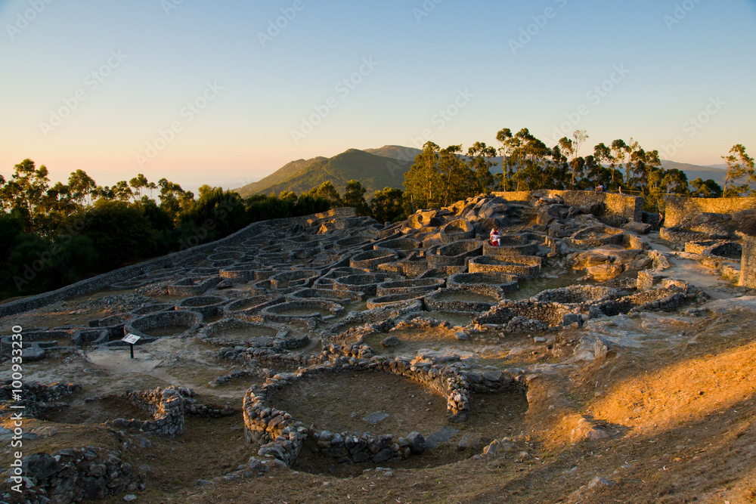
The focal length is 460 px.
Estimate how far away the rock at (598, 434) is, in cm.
724.4
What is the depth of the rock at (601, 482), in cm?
546.1
